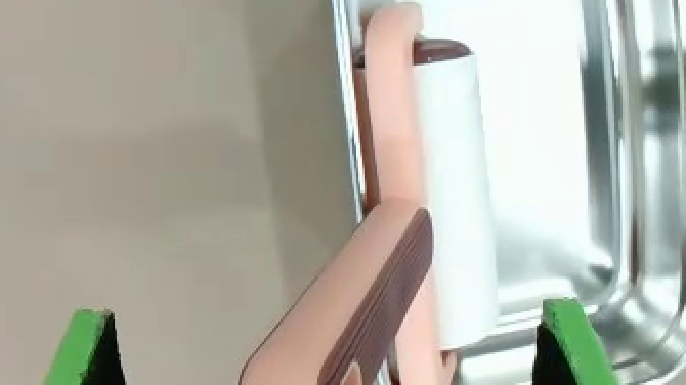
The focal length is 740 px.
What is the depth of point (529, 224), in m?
0.290
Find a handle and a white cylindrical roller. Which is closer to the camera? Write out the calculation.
Handle: pixel (306, 381), depth ~ 12.8 cm
White cylindrical roller: pixel (451, 125), depth ~ 23.4 cm
Compare the depths: 12.8 < 23.4
Closer to the camera: handle
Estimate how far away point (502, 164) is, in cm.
28.6
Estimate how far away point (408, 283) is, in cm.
19.3
